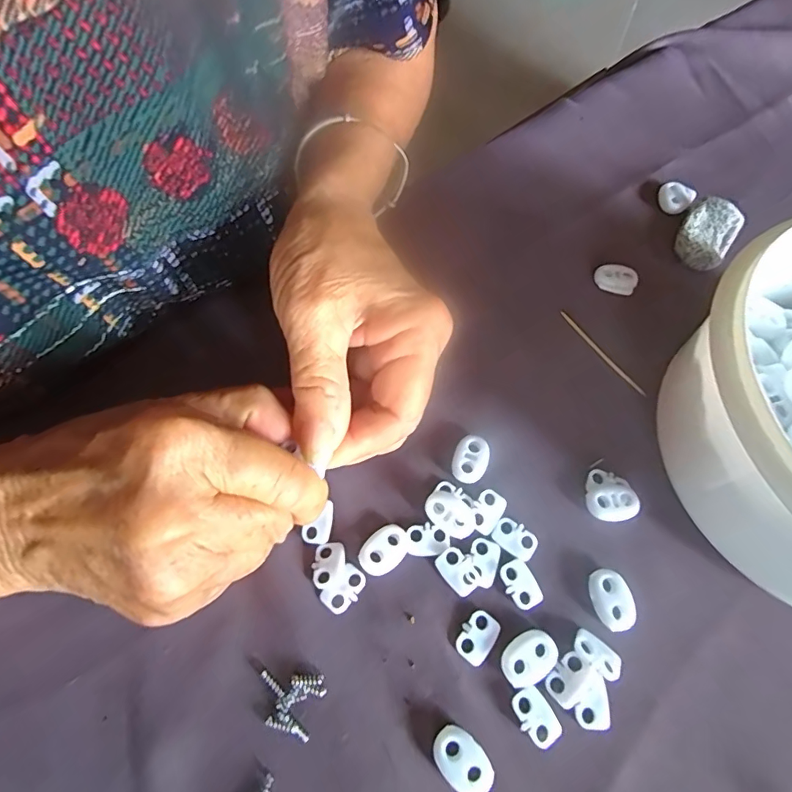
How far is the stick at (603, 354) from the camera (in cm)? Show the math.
Endpoints: (560, 311), (645, 397)
True size ≈ 6.2 cm
Size in pixels = √((645 − 560)² + (397 − 311)²) = 121 px
Focal length ≈ 470 px
Depth = focal length × true size ÷ size in pixels = 470 × 6.2 ÷ 121 = 24.1 cm
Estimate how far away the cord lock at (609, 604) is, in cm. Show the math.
Endpoints: (600, 568), (624, 632)
True size ≈ 2.7 cm
Size in pixels = √((624 − 600)² + (632 − 568)²) = 68 px
Depth = focal length × true size ÷ size in pixels = 470 × 2.7 ÷ 68 = 18.7 cm
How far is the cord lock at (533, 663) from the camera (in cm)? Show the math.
Endpoints: (504, 676), (554, 641)
True size ≈ 2.3 cm
Size in pixels = √((554 − 504)² + (676 − 641)²) = 61 px
Depth = focal length × true size ÷ size in pixels = 470 × 2.3 ÷ 61 = 17.7 cm
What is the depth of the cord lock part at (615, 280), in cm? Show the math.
Endpoints: (593, 280), (638, 280)
True size ≈ 2.5 cm
Size in pixels = 638 − 593 = 45 px
Depth = focal length × true size ÷ size in pixels = 470 × 2.5 ÷ 45 = 26.1 cm
